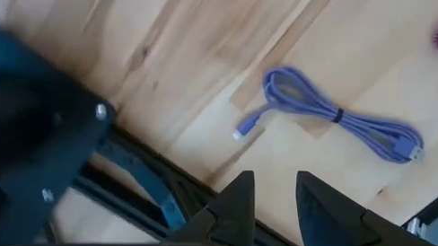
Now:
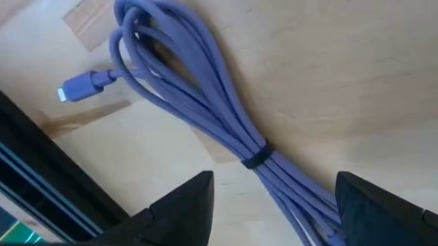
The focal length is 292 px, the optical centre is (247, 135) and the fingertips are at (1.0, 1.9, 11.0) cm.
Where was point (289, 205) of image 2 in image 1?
[360, 133]
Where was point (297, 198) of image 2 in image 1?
[362, 127]
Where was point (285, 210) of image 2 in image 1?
[360, 137]
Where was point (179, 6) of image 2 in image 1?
[290, 67]
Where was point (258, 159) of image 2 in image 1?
[339, 117]
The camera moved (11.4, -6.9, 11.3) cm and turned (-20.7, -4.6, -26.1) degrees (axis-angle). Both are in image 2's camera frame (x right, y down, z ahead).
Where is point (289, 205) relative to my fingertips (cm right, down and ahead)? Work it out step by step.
Match in image 1: (360, 133)
Lens distortion: small
Without the rotation = (360, 133) rotated by (20.7, 4.6, 26.1) degrees = (405, 86)
Shift in y = 86 - 205 = -119 px
Pixels from centre = 86 - 135 = -49 px
Depth = (focal length * move down - pixels from centre * move ahead) / shift = (292 * (-6.9) - (-49) * 11.3) / (-119) = (-2014.8 - (-553.7)) / (-119) = -1461.1 / (-119) = 12.3 cm
Right of the camera = (x - centre x) * depth / focal length = (289 - 247) * 12.3 / 292 = 1.8 cm
Down from the camera = (y - centre y) * depth / focal length = (205 - 135) * 12.3 / 292 = 2.9 cm
From the fingertips = (right, down, depth) - fingertips = (1.8, 2.9, 12.3) - (1.0, 1.9, 11.0) = (0.8, 1.0, 1.3) cm
Between the fingers? maybe
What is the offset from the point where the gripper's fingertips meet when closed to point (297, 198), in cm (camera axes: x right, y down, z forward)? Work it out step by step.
Match in image 1: (362, 127)
Lens distortion: small
Without the rotation = (362, 127) rotated by (20.7, 4.6, 26.1) degrees = (411, 81)
Shift in y = 81 - 198 = -117 px
Pixels from centre = 81 - 135 = -54 px
Depth = (focal length * move down - pixels from centre * move ahead) / shift = (292 * (-6.9) - (-54) * 11.3) / (-117) = (-2014.8 - (-610.2)) / (-117) = -1404.6 / (-117) = 12.0 cm
Right of the camera = (x - centre x) * depth / focal length = (297 - 247) * 12.0 / 292 = 2.1 cm
Down from the camera = (y - centre y) * depth / focal length = (198 - 135) * 12.0 / 292 = 2.6 cm
From the fingertips = (right, down, depth) - fingertips = (2.1, 2.6, 12.0) - (1.0, 1.9, 11.0) = (1.1, 0.7, 1.0) cm
Between the fingers? maybe
